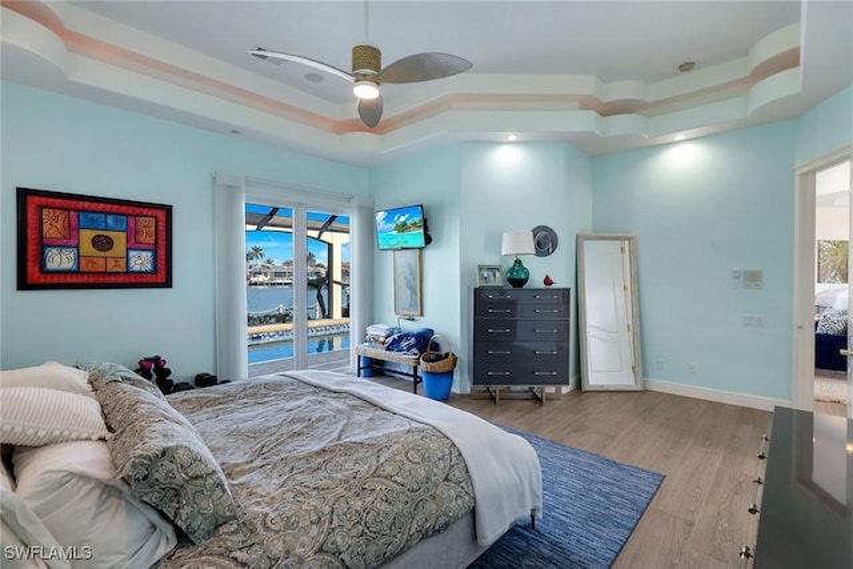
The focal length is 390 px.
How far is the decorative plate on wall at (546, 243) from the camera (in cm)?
454.3
